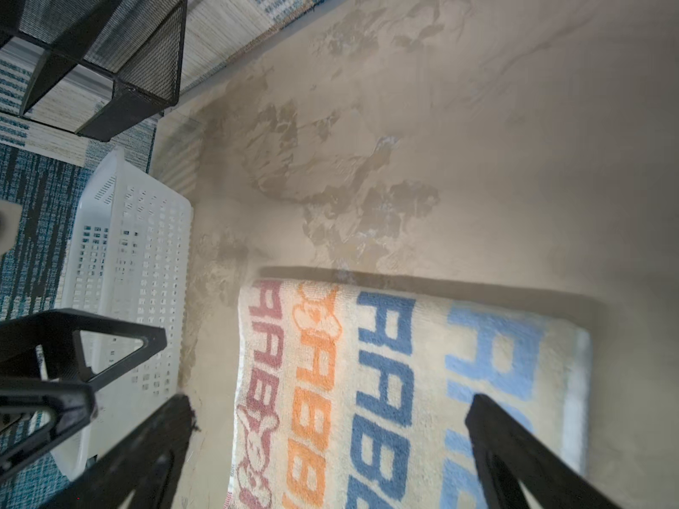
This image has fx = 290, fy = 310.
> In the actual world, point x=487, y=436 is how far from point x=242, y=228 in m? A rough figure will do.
0.31 m
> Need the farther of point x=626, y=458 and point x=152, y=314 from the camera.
point x=152, y=314
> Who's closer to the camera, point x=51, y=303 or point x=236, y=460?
point x=236, y=460
